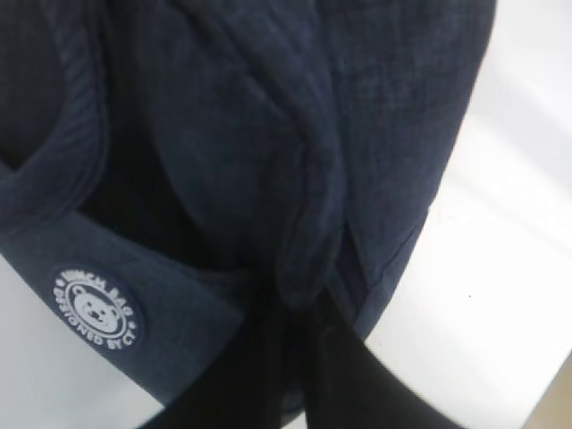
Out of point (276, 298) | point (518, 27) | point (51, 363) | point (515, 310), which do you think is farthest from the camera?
point (518, 27)

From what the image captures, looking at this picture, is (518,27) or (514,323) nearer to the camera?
(514,323)

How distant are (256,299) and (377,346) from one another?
138 mm

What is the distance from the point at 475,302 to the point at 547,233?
0.075 meters

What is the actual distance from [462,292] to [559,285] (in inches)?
2.53

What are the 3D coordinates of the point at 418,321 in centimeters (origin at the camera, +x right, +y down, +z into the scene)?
(7.1, 6.5, 23.7)

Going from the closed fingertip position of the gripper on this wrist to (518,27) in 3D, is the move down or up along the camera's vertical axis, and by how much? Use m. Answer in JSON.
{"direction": "up", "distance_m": 0.181}

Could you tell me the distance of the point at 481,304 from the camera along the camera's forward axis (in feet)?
0.816

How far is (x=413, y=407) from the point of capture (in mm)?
66

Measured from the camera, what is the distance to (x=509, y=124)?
1.044ft

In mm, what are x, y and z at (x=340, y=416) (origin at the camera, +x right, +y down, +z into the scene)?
(8, 31, 63)

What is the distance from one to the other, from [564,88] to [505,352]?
224 mm

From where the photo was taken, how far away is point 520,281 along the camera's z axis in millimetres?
260

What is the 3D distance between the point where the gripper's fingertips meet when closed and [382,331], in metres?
0.126

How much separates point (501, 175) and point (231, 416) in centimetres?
28.1

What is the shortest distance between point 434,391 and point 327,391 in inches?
7.02

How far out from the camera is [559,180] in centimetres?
30.2

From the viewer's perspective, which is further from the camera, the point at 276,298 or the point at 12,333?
the point at 12,333

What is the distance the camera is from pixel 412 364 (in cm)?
22.6

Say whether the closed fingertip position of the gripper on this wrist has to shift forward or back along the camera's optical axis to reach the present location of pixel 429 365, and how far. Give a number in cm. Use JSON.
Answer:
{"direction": "forward", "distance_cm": 10.8}

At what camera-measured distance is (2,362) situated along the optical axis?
19.4 cm

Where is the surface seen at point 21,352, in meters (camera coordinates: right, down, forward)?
(-0.118, 0.068, 0.198)

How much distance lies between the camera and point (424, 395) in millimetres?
220

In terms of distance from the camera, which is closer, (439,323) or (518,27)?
(439,323)

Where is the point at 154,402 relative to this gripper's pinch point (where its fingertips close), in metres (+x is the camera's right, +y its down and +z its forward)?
(-0.062, 0.055, 0.077)

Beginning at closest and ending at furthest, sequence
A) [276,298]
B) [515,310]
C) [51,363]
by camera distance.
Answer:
[276,298]
[51,363]
[515,310]

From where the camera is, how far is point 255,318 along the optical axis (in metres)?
0.097
